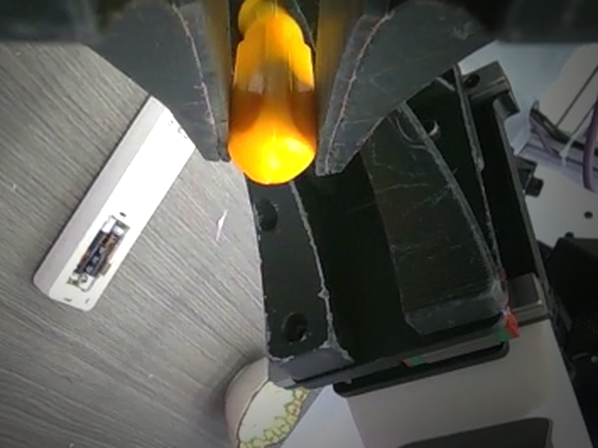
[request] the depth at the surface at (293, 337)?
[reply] about 0.176 metres
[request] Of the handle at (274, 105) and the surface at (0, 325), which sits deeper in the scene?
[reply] the surface at (0, 325)
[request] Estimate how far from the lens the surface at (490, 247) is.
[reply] about 0.163 metres
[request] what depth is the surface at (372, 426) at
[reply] about 0.181 metres
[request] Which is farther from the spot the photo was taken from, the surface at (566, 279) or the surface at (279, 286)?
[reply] the surface at (566, 279)
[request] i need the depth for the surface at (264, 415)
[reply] about 0.558 metres
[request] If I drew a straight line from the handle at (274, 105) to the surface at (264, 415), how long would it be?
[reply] about 0.471 metres
